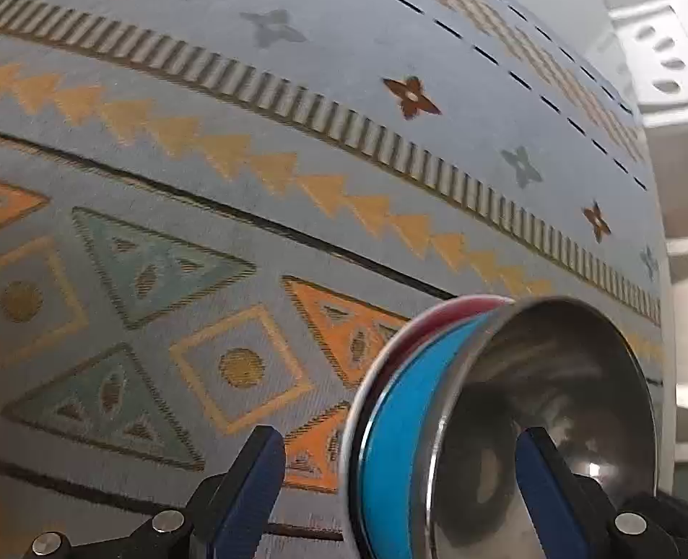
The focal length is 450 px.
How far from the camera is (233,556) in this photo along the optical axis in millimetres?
74

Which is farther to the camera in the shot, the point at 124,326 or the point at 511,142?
the point at 511,142

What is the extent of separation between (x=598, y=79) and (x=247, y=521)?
0.58 m

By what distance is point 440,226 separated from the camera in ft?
0.82

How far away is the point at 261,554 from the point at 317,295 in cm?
11.8

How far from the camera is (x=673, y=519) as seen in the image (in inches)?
3.72

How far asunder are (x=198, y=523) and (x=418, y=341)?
0.09 metres

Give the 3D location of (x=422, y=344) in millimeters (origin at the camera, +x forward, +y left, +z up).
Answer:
(142, -25, -21)

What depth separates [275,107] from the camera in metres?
0.22

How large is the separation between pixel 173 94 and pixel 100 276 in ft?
0.32

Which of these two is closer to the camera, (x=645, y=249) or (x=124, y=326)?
(x=124, y=326)

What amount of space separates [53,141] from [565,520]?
0.753ft

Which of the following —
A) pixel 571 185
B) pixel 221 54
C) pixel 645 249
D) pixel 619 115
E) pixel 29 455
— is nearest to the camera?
pixel 29 455

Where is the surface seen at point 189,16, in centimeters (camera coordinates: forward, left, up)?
(21.2, 9.2, 15.1)

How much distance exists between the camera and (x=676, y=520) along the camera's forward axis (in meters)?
0.09

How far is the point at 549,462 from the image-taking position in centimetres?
8.8

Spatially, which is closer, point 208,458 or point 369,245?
point 208,458

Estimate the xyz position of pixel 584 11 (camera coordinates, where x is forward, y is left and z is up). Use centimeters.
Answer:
(52.5, -35.3, 43.0)

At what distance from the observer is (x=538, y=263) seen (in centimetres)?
28.4

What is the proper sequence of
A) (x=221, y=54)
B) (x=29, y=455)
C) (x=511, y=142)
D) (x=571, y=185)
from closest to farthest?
(x=29, y=455) < (x=221, y=54) < (x=511, y=142) < (x=571, y=185)

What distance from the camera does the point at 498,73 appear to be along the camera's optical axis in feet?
1.08

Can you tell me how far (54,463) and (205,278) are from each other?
10.0 centimetres

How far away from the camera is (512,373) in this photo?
0.15 m
